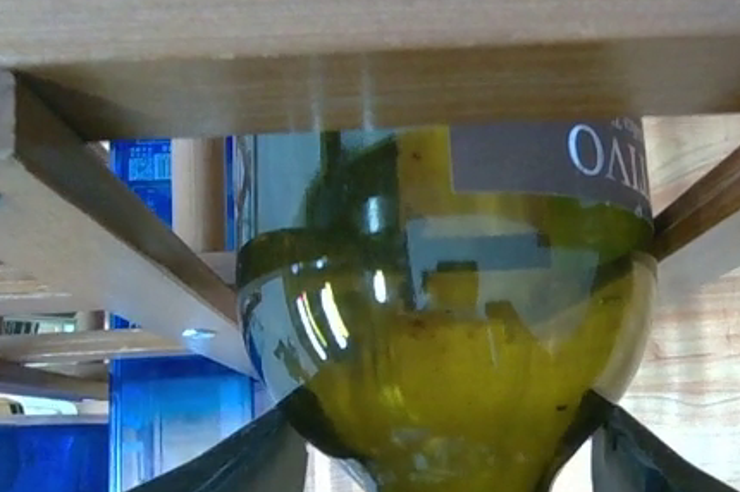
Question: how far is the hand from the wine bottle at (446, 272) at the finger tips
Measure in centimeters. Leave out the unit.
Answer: 5.0

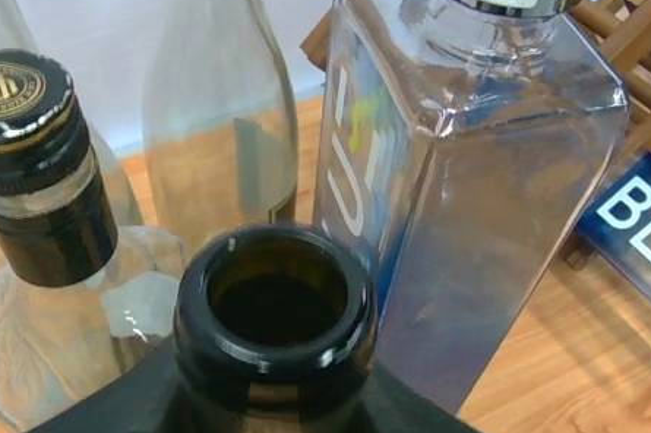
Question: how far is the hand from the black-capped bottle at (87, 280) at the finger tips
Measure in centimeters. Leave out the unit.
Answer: 5.3

